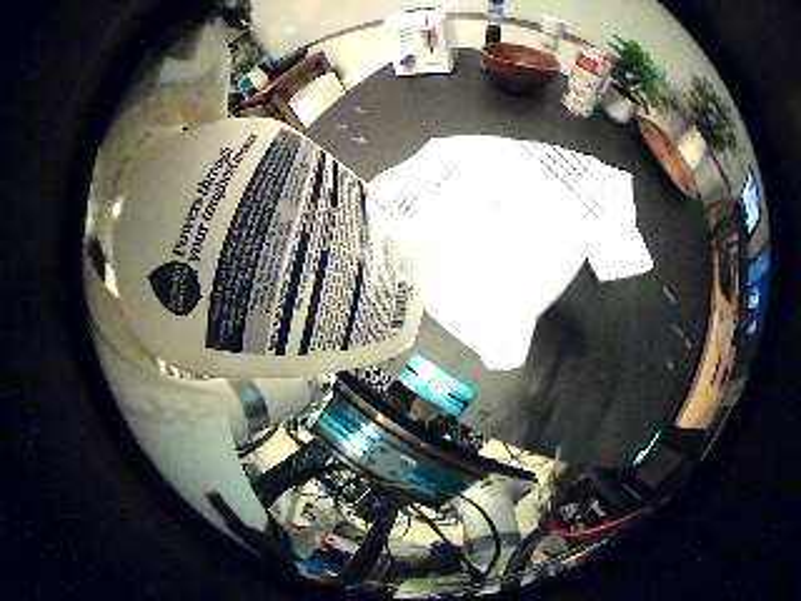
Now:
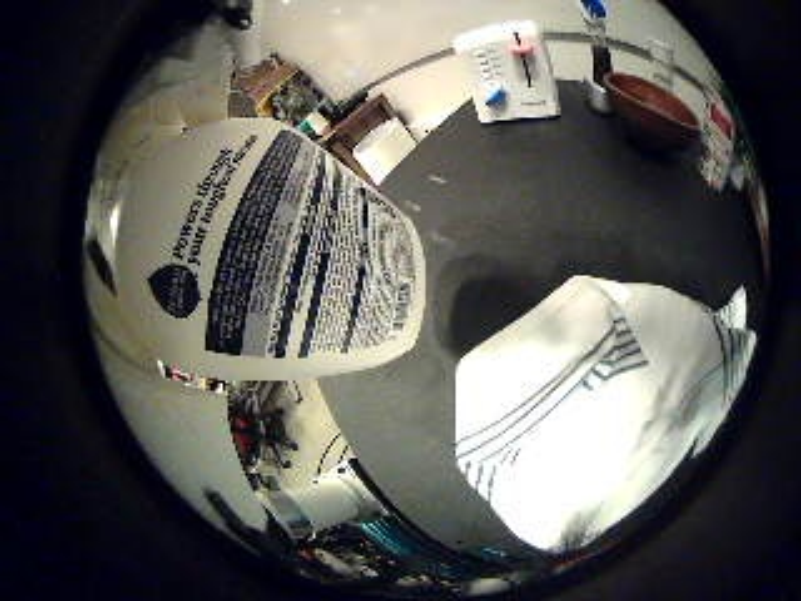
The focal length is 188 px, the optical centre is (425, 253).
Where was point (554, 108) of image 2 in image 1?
[447, 67]
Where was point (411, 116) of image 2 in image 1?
[346, 71]
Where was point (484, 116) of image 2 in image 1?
[399, 71]
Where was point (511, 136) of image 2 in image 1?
[414, 84]
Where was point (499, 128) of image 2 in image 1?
[407, 80]
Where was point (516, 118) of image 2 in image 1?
[421, 73]
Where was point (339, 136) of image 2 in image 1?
[278, 88]
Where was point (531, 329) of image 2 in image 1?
[404, 166]
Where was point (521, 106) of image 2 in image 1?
[425, 65]
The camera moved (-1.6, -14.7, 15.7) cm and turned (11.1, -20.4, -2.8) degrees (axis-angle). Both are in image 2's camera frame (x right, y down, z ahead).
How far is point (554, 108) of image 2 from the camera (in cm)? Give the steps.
In image 1: (447, 67)
Lens distortion: too large to triangulate
Depth ≈ 24.0 cm
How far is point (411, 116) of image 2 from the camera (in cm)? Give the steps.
In image 1: (346, 71)
Lens distortion: too large to triangulate
Depth ≈ 98.2 cm
